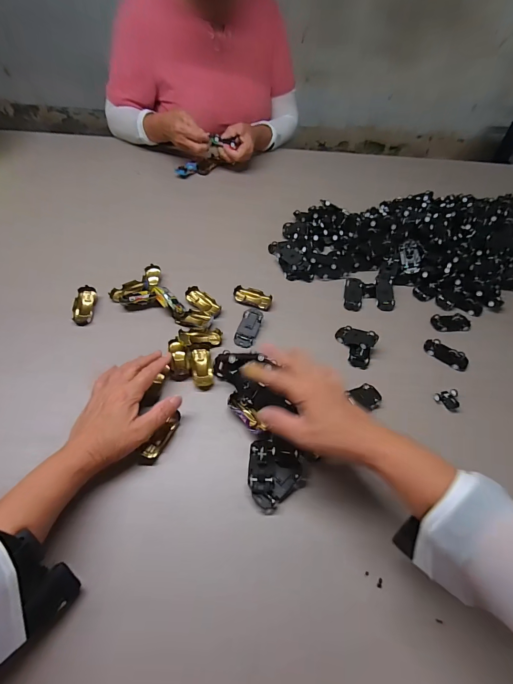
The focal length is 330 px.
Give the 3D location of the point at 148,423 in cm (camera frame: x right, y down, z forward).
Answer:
(-12.1, 9.1, 37.2)

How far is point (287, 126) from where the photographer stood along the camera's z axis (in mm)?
915

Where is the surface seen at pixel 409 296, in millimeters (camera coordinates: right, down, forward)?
(271, -80, 589)

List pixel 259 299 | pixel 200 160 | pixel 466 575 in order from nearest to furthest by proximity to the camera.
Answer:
pixel 466 575 < pixel 259 299 < pixel 200 160

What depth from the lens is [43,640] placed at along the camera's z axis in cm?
28.7

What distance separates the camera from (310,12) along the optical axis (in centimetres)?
195.3

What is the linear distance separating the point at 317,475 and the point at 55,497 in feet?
0.883

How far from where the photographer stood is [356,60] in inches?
86.86

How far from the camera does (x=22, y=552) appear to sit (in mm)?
268

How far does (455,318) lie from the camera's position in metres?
0.552

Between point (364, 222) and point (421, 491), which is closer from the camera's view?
point (421, 491)

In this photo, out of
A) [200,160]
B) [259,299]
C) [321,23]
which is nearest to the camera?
[259,299]

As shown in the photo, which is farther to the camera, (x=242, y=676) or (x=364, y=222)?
(x=364, y=222)

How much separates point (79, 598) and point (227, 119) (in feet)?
3.358

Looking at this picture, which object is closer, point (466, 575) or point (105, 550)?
point (466, 575)

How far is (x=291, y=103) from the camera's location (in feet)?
3.052

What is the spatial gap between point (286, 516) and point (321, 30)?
106.88 inches

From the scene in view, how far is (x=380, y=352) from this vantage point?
1.734 feet

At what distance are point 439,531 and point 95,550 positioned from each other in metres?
0.310

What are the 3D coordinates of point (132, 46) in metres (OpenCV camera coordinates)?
(-0.280, -0.668, 0.750)

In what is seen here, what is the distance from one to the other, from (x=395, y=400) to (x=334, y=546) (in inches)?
9.42

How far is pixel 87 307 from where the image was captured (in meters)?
0.522

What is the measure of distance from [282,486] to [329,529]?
0.221 ft
